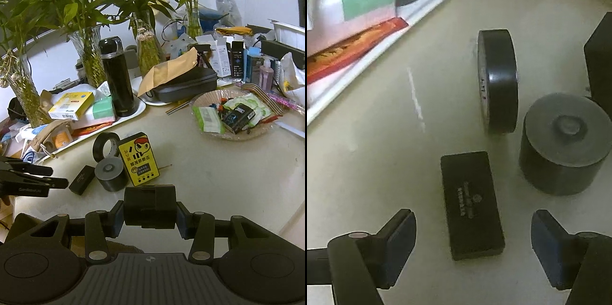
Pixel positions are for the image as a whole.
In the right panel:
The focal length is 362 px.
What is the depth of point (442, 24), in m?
0.352
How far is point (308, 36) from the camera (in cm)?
27.6
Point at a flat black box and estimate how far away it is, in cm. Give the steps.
Pixel: (472, 204)
Opposite edges: (445, 209), (496, 202)
Size in the image = √((496 - 445)² + (209 - 202)²) = 51 px
True size ≈ 3.2 cm
Distance = focal length × true size / size in the image = 362 × 3.2 / 51 = 22.7 cm
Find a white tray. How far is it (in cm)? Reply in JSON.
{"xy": [344, 77], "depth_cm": 27.7}
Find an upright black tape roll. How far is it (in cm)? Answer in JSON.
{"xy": [498, 82], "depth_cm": 21.6}
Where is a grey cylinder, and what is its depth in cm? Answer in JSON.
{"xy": [566, 143], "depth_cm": 21.6}
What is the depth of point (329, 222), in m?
0.225
